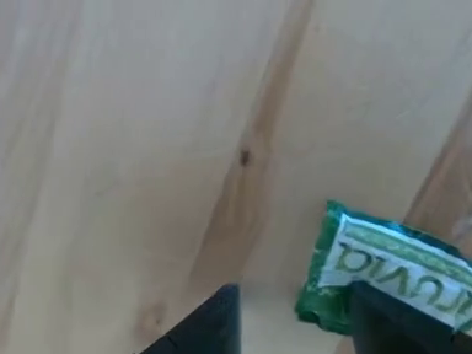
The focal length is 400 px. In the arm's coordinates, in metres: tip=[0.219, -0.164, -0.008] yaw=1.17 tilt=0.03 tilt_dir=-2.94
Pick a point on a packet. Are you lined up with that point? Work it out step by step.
Packet: pixel (396, 282)
Going straight down, the gripper lands at: (293, 294)
Error right in the picture ~ 0.026 m
Error up in the picture ~ 0.006 m
Picture right, in the arm's axes = (cos(yaw), sin(yaw)) = (cos(1.17), sin(1.17)) = (0.390, 0.921)
Picture up, in the arm's axes = (-sin(yaw), cos(yaw)) = (-0.921, 0.390)
Move = error right * picture right + error up * picture up = 0.026 * (0.390, 0.921) + 0.006 * (-0.921, 0.390) = (0.005, 0.026) m
New position = tip + move = (0.219, -0.164) + (0.005, 0.026) = (0.224, -0.138) m
Length of the move = sqrt(0.005**2 + 0.026**2) = 0.026 m
Lined up (within 0.02 m)? 0.026 >= 0.02, so no
